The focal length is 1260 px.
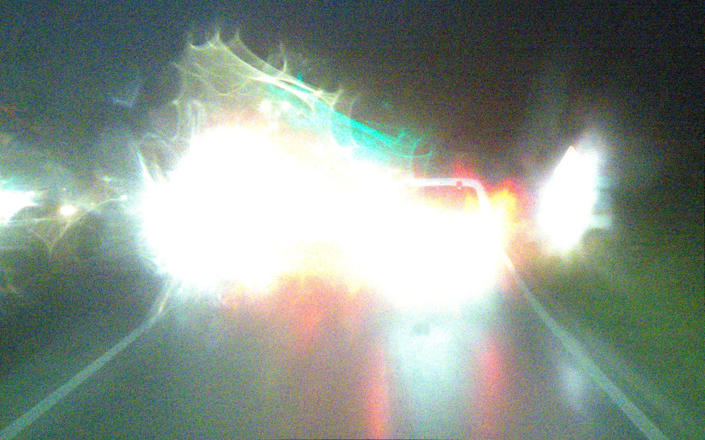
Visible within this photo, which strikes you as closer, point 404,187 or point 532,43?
point 404,187

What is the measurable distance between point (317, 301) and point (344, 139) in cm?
213

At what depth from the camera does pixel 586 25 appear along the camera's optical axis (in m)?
32.3

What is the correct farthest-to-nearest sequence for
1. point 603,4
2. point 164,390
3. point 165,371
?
point 603,4
point 165,371
point 164,390

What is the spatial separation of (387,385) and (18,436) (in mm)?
8553

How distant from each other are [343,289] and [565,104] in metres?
17.7

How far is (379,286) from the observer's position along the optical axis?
640 inches

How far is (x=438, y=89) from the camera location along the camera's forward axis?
53.4 feet

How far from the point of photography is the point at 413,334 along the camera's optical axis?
53.1ft

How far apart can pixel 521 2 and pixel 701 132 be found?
5.67 meters

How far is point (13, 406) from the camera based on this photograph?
30.2 ft

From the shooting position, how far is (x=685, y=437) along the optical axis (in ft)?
26.2

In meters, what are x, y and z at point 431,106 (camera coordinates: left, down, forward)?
(-1.05, -1.40, 16.26)

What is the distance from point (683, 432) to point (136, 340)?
726cm

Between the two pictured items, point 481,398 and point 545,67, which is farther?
point 545,67

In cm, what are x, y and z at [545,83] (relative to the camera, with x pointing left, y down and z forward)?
(-508, -340, 3268)

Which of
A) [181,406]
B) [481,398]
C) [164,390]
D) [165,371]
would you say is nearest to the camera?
[181,406]

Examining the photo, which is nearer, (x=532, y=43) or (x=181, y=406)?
(x=181, y=406)

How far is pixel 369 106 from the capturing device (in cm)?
1626

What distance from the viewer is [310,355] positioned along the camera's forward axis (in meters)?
16.2

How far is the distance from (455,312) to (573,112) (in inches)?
685

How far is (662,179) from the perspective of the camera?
1263 inches

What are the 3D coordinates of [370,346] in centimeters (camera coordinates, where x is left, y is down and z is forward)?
(-26, 168, 1624)
